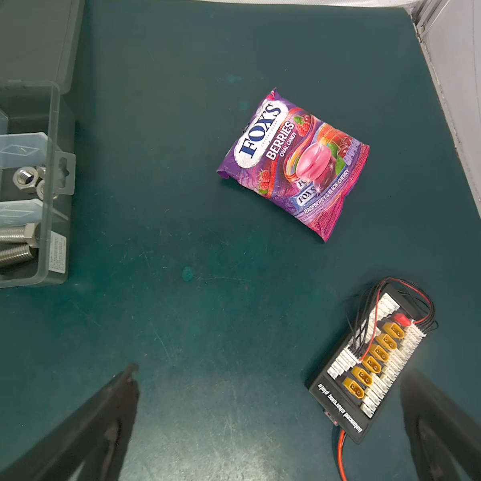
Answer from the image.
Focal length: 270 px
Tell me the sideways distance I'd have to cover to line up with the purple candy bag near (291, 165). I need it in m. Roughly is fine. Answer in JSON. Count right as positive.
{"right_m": 0.03}
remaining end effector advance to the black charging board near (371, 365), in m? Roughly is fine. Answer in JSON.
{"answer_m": 0.13}
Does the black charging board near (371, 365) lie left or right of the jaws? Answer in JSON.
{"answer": "right"}
